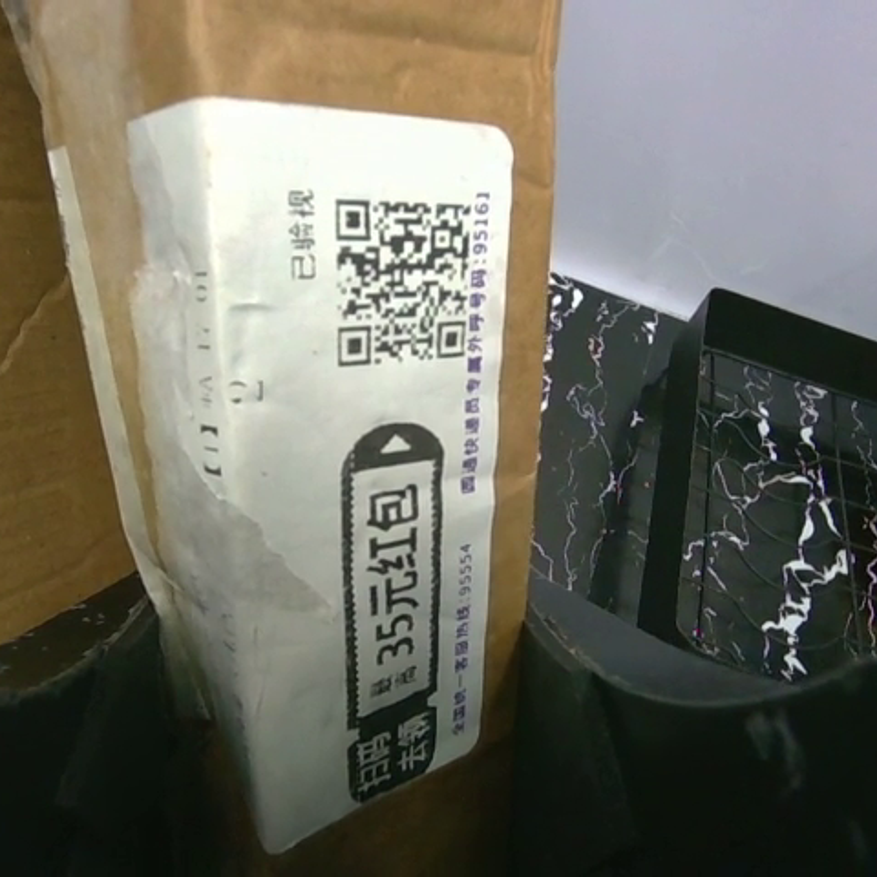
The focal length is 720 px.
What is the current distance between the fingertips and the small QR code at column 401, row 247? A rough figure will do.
9 cm away.
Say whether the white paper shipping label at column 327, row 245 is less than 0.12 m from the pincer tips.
yes
